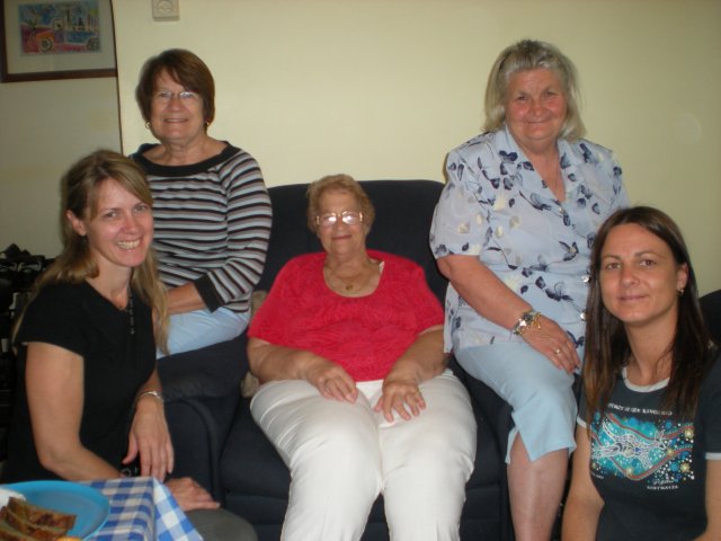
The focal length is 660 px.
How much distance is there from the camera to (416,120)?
8.40ft

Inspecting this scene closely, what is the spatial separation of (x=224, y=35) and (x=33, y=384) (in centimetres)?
165

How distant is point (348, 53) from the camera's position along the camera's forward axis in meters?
2.50

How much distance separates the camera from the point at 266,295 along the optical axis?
2176 millimetres

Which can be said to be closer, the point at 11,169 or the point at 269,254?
the point at 269,254

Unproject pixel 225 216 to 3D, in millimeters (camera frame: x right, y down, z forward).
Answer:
(-427, -170, 2080)

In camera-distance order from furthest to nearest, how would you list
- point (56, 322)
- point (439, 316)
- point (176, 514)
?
point (439, 316) > point (56, 322) > point (176, 514)

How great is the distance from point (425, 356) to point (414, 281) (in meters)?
0.27

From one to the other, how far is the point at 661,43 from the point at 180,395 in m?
2.19

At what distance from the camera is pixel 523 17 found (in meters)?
2.50

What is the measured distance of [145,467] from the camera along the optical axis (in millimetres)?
1488

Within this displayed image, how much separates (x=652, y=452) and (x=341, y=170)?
66.1 inches

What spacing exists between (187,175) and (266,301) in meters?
0.48

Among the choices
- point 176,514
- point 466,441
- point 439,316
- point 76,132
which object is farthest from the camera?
point 76,132

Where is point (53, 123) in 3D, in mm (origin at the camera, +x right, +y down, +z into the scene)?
(-1843, -882, 3934)

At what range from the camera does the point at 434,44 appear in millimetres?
2504

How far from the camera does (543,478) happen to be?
158 cm

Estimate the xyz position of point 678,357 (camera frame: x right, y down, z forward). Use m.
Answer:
(0.61, 0.17, 1.25)

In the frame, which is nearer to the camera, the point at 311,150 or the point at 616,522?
the point at 616,522

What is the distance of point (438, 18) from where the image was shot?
249 cm

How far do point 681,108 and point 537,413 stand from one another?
1610 millimetres

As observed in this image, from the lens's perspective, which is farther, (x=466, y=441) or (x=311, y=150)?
(x=311, y=150)

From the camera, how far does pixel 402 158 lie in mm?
2592
